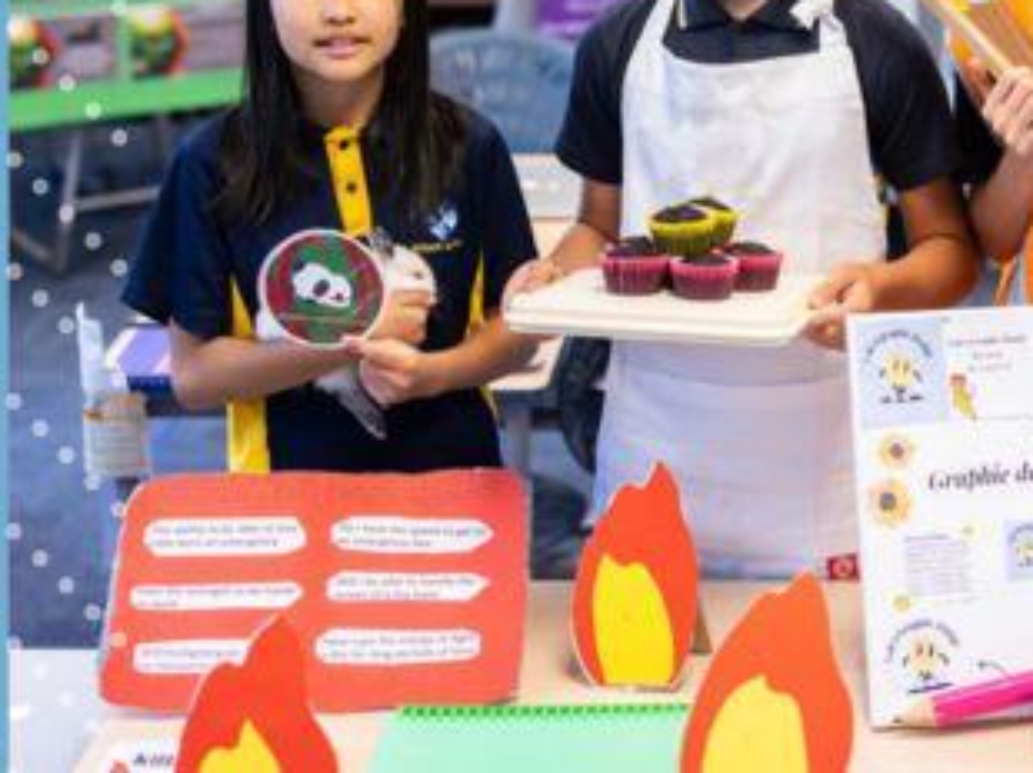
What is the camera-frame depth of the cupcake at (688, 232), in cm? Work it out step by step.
Opposite edges: (648, 226), (716, 226)
True size parallel to the image plane ~ 5.8 cm
Size in the image = 716 - 648 = 68 px
Focal length ~ 2220 px
Distance from the camera = focal length * true size / size in the image = 2220 * 5.8 / 68 = 189.4 cm
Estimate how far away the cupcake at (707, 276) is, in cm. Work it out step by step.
Opposite edges: (670, 276), (737, 276)
True size parallel to the image plane ~ 5.7 cm
Size in the image = 737 - 670 = 67 px
Distance from the camera = focal length * true size / size in the image = 2220 * 5.7 / 67 = 188.9 cm
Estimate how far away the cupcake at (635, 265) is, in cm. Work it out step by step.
Opposite edges: (601, 265), (669, 265)
True size parallel to the image plane ~ 5.7 cm
Size in the image = 669 - 601 = 68 px
Distance from the camera = focal length * true size / size in the image = 2220 * 5.7 / 68 = 186.1 cm
